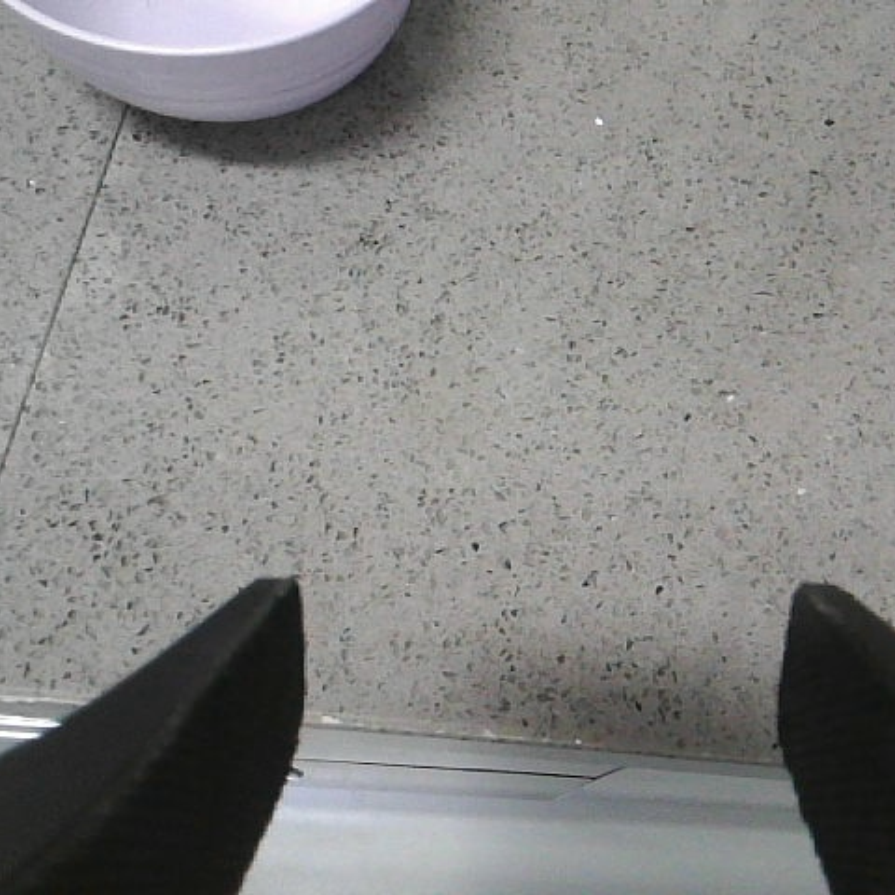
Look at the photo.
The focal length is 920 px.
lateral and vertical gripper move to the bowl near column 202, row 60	left by 90 mm / up by 71 mm
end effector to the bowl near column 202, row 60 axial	164 mm
